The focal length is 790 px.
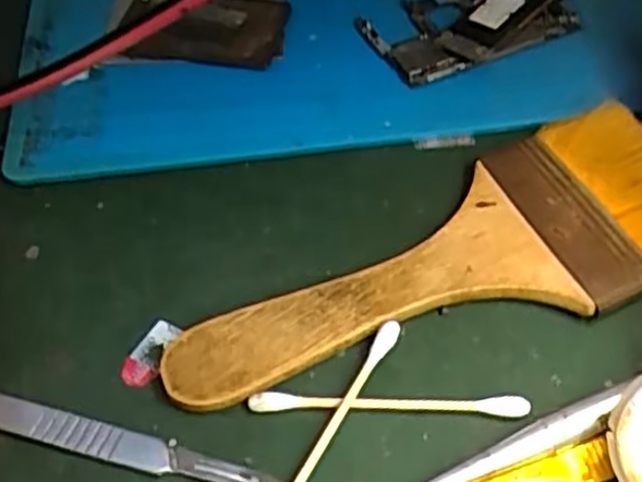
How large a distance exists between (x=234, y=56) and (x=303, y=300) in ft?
0.36

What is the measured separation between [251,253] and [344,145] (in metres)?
0.05

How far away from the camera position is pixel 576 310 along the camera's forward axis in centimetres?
21.3

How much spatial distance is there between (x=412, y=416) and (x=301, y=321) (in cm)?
3.9

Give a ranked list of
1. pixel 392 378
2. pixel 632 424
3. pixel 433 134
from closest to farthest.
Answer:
pixel 632 424, pixel 392 378, pixel 433 134

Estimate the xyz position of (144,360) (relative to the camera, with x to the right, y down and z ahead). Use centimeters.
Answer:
(-4.8, 3.2, 21.7)

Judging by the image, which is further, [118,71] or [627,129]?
[118,71]

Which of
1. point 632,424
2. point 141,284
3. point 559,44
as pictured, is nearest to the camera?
point 632,424

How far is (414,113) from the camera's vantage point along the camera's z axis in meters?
0.26

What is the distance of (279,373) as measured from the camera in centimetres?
20.6

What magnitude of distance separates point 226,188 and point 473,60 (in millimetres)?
96

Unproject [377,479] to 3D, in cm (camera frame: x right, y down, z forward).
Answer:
(1.4, 5.8, 19.2)

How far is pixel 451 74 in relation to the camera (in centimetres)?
26.9

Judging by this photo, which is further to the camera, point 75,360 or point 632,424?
point 75,360

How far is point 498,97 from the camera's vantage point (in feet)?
0.87

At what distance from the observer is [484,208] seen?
23.3cm

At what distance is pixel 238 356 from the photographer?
21.0 cm

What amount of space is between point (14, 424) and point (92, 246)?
0.191ft

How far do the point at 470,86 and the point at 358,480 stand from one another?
141 mm

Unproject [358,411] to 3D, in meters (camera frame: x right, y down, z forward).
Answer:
(0.009, 0.043, 0.201)

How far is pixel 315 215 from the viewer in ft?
0.78

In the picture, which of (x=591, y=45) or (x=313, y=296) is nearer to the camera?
(x=313, y=296)

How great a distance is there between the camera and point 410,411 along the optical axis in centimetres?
20.2
